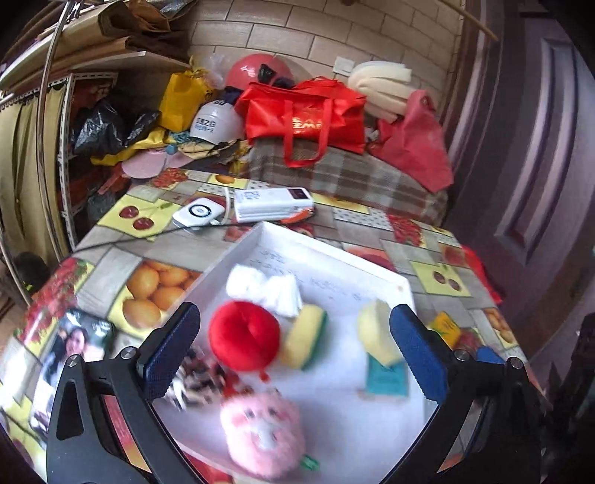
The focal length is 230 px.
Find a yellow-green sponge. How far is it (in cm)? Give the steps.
Pixel: (305, 337)
Endpoints: (288, 330), (317, 342)
Size in pixels = sqrt((317 - 288)**2 + (342 - 330)**2) = 31 px
Actual size ~ 2.8 cm
Depth = focal length * actual size / size in pixels = 230 * 2.8 / 31 = 20.8 cm
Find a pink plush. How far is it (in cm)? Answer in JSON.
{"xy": [262, 434], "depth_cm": 11.2}
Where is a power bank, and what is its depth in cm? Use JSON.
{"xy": [273, 205], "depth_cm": 40.7}
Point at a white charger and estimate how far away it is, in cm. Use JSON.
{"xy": [199, 214], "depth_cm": 36.2}
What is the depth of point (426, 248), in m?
0.514
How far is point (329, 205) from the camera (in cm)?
54.4
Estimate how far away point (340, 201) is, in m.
0.567
